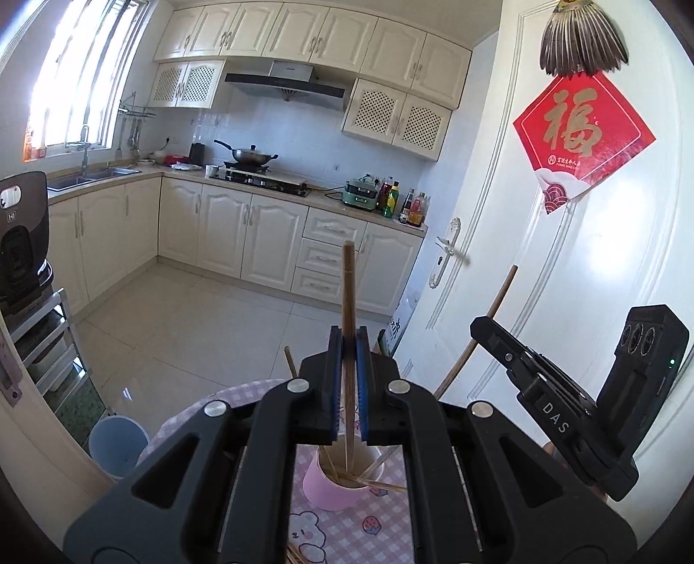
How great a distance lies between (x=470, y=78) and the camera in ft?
4.720

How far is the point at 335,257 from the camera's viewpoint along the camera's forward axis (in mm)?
1886

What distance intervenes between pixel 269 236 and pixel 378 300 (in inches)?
36.57

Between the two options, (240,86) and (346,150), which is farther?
(346,150)

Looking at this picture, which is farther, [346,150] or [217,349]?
[346,150]

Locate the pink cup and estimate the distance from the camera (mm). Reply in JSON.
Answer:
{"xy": [343, 486], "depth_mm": 207}

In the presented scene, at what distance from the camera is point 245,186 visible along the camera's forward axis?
168.1 centimetres

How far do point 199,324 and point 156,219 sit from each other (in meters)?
0.971

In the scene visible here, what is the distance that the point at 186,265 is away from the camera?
1.902 metres

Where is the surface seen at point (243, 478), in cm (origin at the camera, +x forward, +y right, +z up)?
(4.3, -2.3, -4.7)

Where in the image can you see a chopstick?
(348, 286)

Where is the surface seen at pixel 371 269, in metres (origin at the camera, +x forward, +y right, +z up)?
(1.918, 0.162, -0.011)

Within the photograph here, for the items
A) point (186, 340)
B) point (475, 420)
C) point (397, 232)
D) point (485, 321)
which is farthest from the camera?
point (397, 232)

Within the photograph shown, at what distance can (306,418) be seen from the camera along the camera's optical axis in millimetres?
70

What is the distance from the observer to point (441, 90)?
1561mm

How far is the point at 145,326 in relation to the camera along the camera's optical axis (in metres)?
1.238

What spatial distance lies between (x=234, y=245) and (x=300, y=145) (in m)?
0.990

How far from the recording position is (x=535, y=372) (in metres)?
0.125

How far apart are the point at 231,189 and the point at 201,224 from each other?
37.0 centimetres
